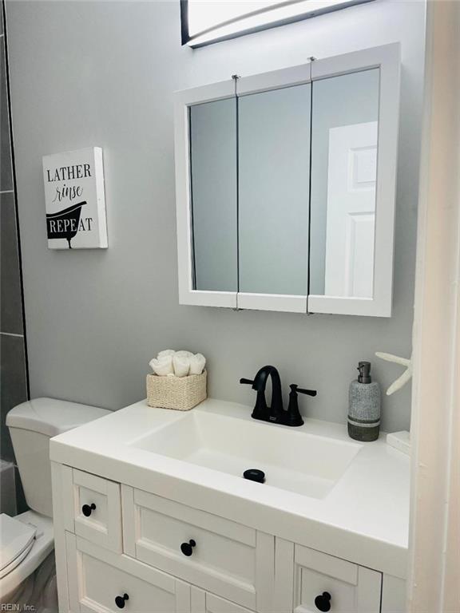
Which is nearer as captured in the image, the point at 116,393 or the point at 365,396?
the point at 365,396

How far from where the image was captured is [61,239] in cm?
177

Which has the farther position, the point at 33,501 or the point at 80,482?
the point at 33,501

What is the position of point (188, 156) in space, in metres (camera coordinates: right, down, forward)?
(-0.13, -0.45, 1.39)

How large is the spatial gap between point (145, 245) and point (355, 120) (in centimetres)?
79

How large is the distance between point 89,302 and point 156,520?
943 mm

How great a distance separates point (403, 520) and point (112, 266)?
125cm

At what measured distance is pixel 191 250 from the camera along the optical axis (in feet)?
4.70

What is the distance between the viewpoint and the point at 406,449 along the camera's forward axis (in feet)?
3.58

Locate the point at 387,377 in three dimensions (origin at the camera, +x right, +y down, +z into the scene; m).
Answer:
(0.42, 0.19, 1.22)

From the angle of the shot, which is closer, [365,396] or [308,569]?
[308,569]

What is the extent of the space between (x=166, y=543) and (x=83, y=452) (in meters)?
0.30

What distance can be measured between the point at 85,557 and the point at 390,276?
108 cm

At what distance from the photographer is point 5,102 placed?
1.87 m

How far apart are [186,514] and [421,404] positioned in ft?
2.54

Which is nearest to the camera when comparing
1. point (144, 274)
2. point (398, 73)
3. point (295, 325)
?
point (398, 73)

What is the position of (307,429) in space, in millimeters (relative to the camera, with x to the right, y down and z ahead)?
(214, 340, 1280)

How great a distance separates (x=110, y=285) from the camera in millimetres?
1704

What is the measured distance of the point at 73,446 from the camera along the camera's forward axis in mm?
1188

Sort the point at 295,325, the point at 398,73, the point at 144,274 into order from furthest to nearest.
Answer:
the point at 144,274 → the point at 295,325 → the point at 398,73

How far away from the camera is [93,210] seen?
1.66 metres

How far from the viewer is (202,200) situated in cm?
140

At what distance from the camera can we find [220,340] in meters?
1.48
